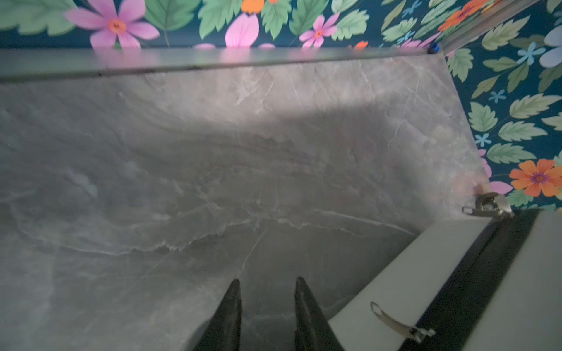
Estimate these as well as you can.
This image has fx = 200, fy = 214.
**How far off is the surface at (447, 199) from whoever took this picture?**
~37.7 centimetres

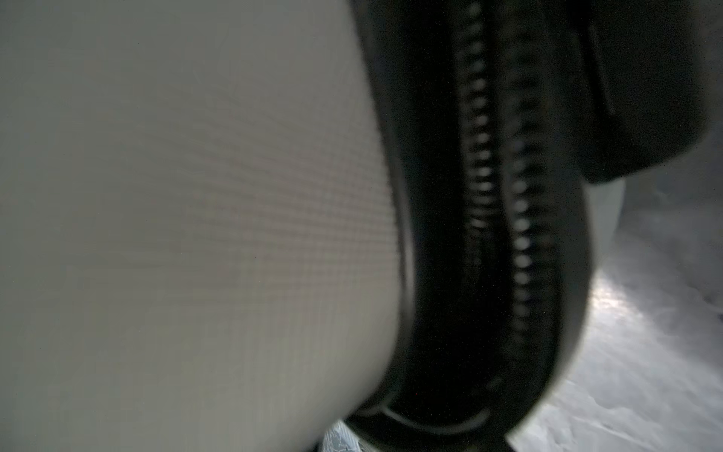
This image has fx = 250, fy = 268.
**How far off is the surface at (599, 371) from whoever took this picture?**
~11.3 centimetres

